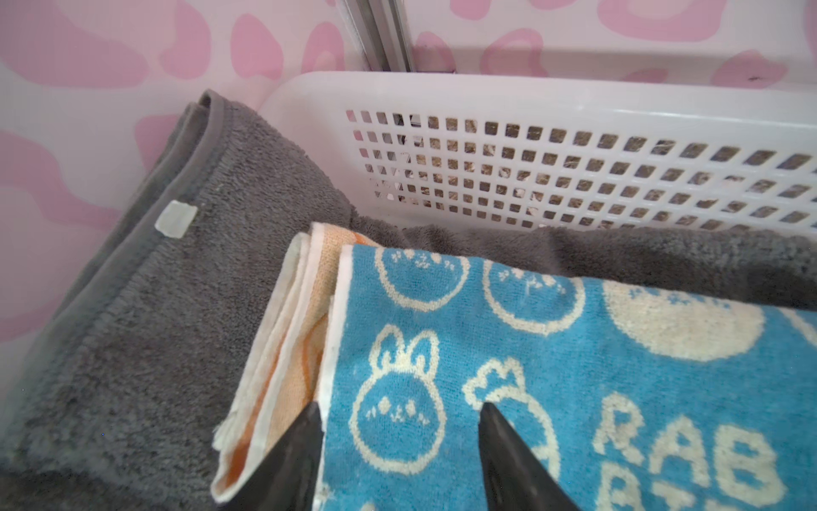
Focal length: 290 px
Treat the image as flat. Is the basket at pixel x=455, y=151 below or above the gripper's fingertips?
Above
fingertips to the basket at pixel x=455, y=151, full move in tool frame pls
Right: 3.7cm, up: 6.2cm, forward: 11.8cm
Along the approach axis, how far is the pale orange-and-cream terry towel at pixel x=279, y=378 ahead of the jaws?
2.8cm
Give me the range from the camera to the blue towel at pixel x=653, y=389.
12.0cm
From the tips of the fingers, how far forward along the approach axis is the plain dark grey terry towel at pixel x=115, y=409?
0.8cm
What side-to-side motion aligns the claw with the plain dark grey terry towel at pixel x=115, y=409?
Left: 10.0cm
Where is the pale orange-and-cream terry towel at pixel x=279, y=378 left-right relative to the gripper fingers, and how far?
Left: 5.0cm
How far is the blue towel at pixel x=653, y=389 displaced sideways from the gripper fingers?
Right: 10.9cm
